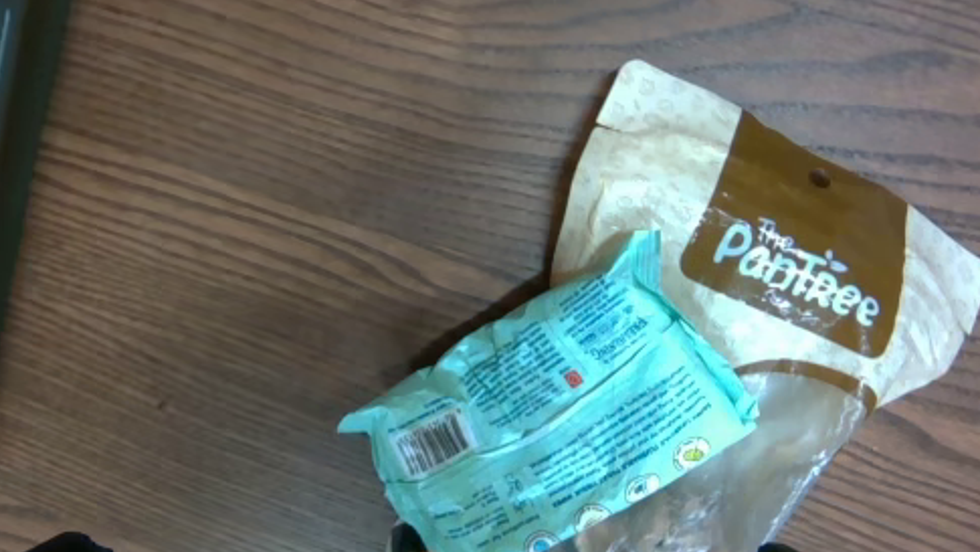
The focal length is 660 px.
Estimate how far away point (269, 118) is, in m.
0.26
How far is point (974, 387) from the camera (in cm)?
24.3
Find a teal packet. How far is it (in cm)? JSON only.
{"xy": [584, 399], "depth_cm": 21.4}
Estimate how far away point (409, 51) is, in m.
0.25
